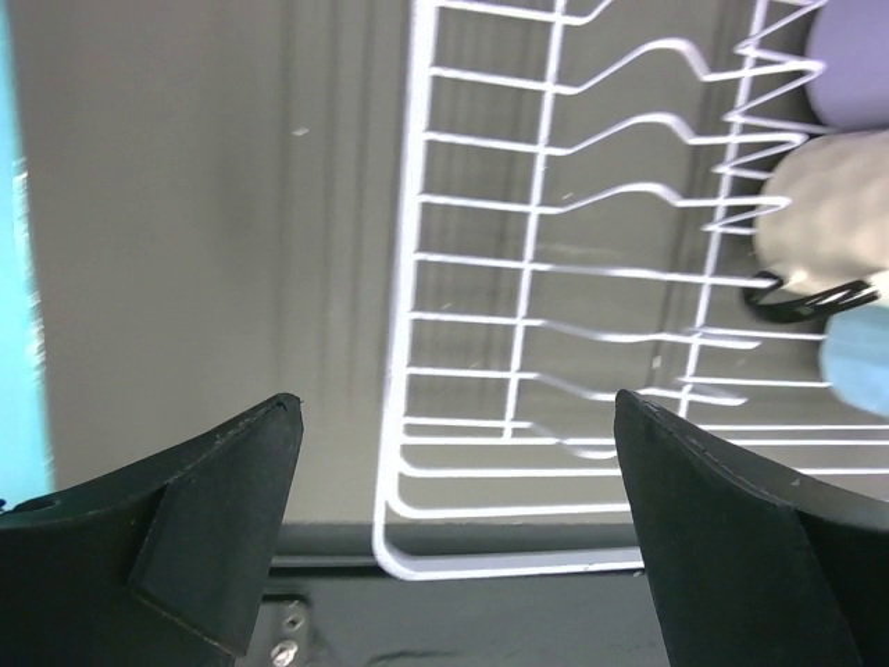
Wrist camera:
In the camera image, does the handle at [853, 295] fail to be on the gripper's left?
Yes

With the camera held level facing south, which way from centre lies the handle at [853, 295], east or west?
West

